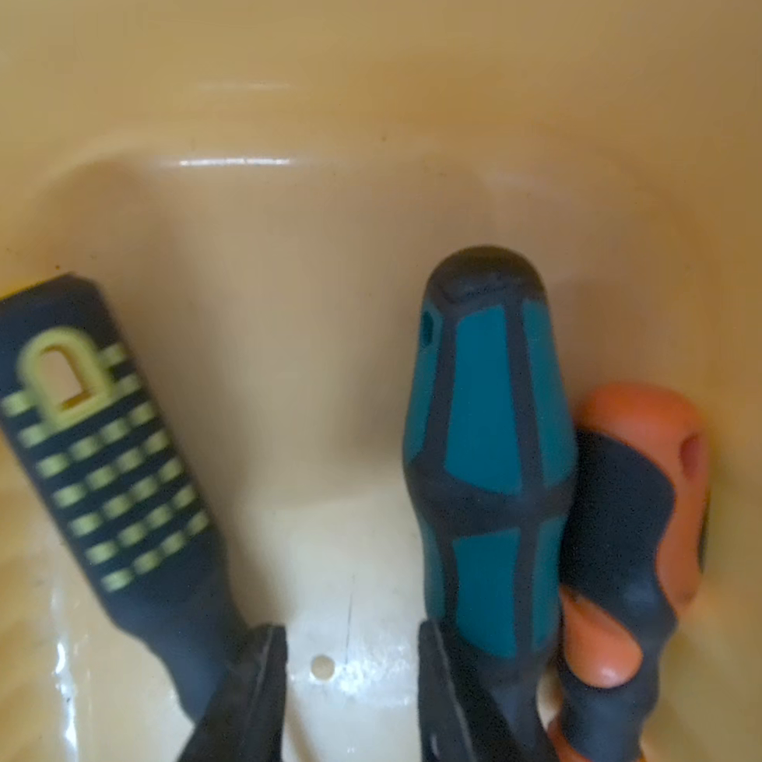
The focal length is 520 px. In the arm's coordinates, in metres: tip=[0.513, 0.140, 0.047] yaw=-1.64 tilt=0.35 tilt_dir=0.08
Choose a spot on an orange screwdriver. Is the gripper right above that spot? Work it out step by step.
Orange screwdriver: pixel (633, 534)
Where the gripper would land: (362, 580)
Gap right in the picture ≈ 0.047 m
Gap up in the picture ≈ 0.023 m
Picture right, in the arm's axes = (cos(yaw), sin(yaw)) = (cos(-1.64), sin(-1.64)) = (-0.069, -0.998)
Picture up, in the arm's axes = (-sin(yaw), cos(yaw)) = (0.998, -0.069)
Move = gap right × picture right + gap up × picture up = 0.047 × (-0.069, -0.998) + 0.023 × (0.998, -0.069) = (0.020, -0.048) m
Target = tip + move = (0.513, 0.140) + (0.020, -0.048) = (0.533, 0.092) m
Distance to move = √(0.020² + (-0.048)²) = 0.052 m
Lined up (within 0.02 m)? 0.052 ≥ 0.02, so no
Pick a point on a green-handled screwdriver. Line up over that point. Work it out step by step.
Green-handled screwdriver: pixel (42, 349)
Where the gripper would land: (362, 580)
Gap right in the picture ≈ -0.056 m
Gap up in the picture ≈ 0.051 m
Picture right, in the arm's axes = (cos(yaw), sin(yaw)) = (cos(-1.64), sin(-1.64)) = (-0.069, -0.998)
Picture up, in the arm's axes = (-sin(yaw), cos(yaw)) = (0.998, -0.069)
Move = gap right × picture right + gap up × picture up = -0.056 × (-0.069, -0.998) + 0.051 × (0.998, -0.069) = (0.055, 0.052) m
Target = tip + move = (0.513, 0.140) + (0.055, 0.052) = (0.568, 0.192) m
Distance to move = √(0.055² + 0.052²) = 0.076 m
Lined up to begin with (within 0.02 m)? 0.076 ≥ 0.02, so no
